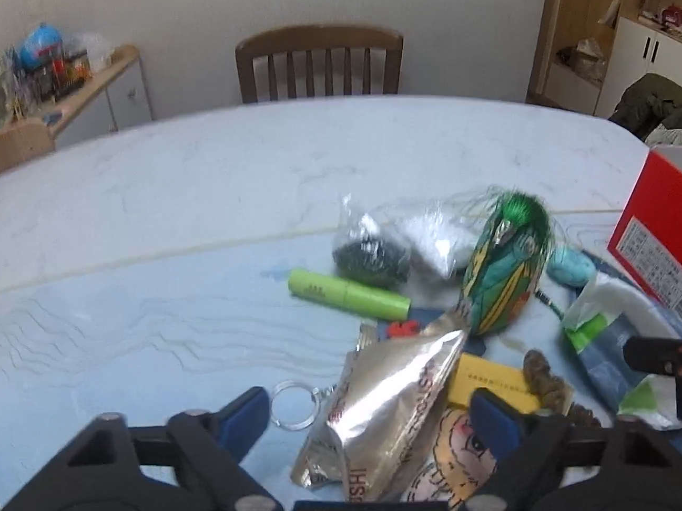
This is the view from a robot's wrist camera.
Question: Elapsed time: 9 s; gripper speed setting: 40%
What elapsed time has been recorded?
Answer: 9 s

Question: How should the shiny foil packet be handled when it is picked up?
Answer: Gently, without crushing or tearing it

Question: Checking: how far is the lime tube at (349, 295) from the blue mat at (117, 322)?
Answer: 17.0 cm

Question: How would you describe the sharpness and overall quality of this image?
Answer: The image is somewhat soft and grainy, with slightly muted colours.

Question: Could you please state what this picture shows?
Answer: A gripper is positioned over a table holding an assortment of small items and packets, with a wooden chair on the far side.

